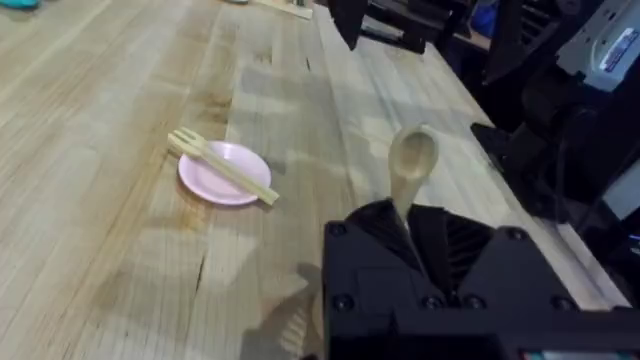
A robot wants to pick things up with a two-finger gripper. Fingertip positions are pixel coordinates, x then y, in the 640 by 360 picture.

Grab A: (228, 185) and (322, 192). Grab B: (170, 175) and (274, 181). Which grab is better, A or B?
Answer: B

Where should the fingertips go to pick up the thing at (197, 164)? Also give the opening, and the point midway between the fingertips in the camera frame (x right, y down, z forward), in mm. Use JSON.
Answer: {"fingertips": [[171, 176], [271, 171]], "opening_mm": 90, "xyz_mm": [-82, -8, 325]}

